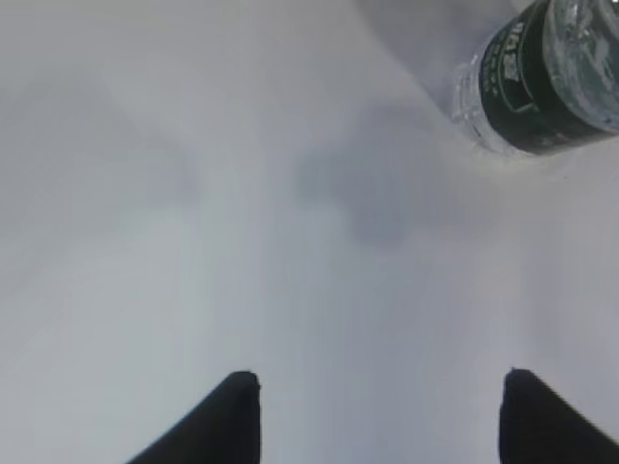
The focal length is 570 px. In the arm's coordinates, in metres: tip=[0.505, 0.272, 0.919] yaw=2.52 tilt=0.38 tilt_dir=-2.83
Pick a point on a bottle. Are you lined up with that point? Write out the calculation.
Bottle: pixel (578, 72)
Where the gripper would land: (303, 310)
Offset right in the image: about 0.075 m
Offset up in the image: about 0.088 m
Image right, in the arm's axes = (cos(yaw), sin(yaw)) = (cos(2.52), sin(2.52)) = (-0.813, 0.582)
Image up, in the arm's axes = (-sin(yaw), cos(yaw)) = (-0.582, -0.813)
Move = offset right * image right + offset up * image up = 0.075 * (-0.813, 0.582) + 0.088 * (-0.582, -0.813) = (-0.112, -0.028) m
Goal = tip + move = (0.505, 0.272) + (-0.112, -0.028) = (0.393, 0.244) m
Distance to move = sqrt((-0.112)^2 + (-0.028)^2) = 0.115 m
Lined up (within 0.02 m)? 0.115 >= 0.02, so no
